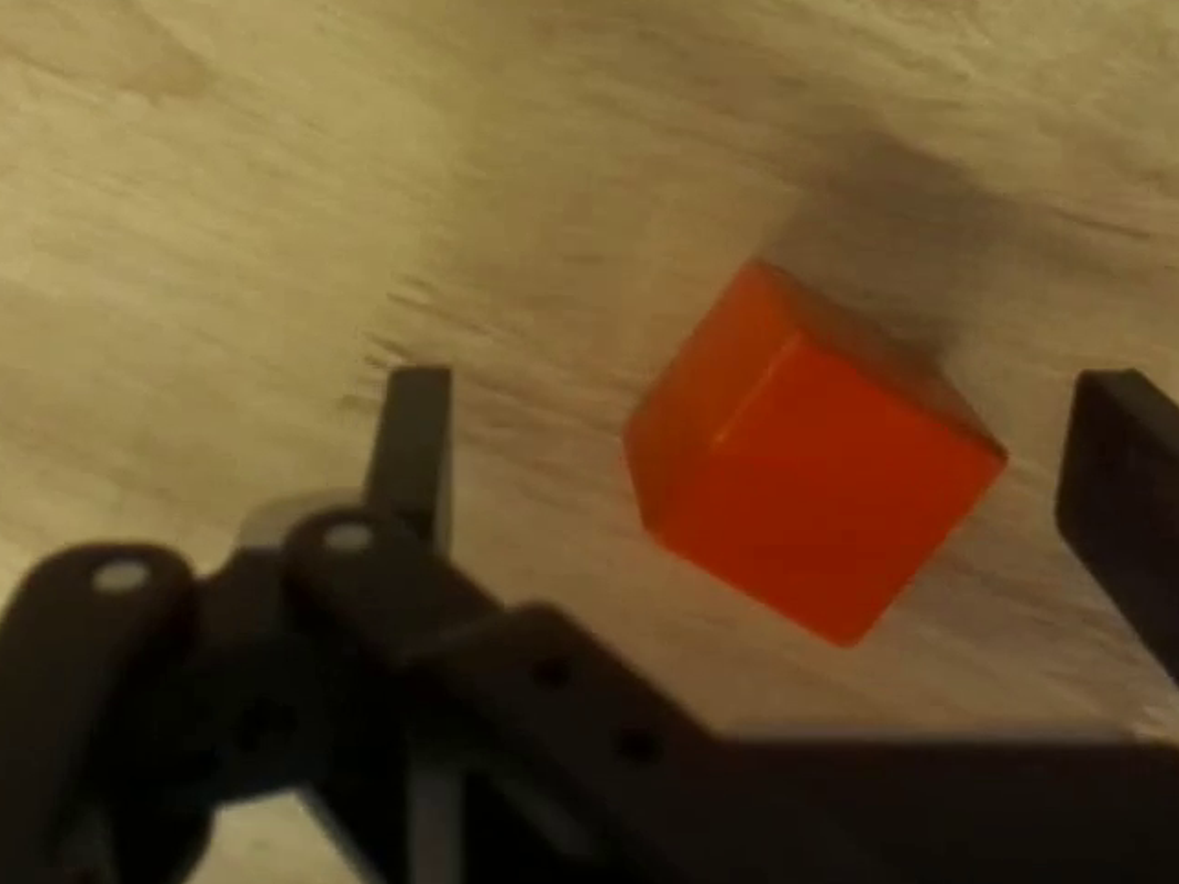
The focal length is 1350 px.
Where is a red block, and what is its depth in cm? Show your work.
Pixel: (818, 477)
Opposite edges: (673, 359), (932, 555)
Span in the image = sqrt((932 - 673)**2 + (555 - 359)**2) = 325 px
Physical span ~ 4.1 cm
Depth = focal length * physical span / span in the image = 1350 * 4.1 / 325 = 17.0 cm
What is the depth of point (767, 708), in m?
0.206
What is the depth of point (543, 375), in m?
0.188
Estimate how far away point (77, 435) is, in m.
0.189
